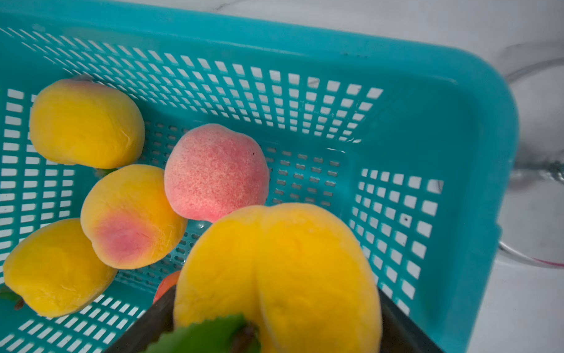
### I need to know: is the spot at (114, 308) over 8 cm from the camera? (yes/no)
Yes

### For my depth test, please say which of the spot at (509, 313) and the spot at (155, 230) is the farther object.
The spot at (509, 313)

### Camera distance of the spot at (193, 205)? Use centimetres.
13.8 cm

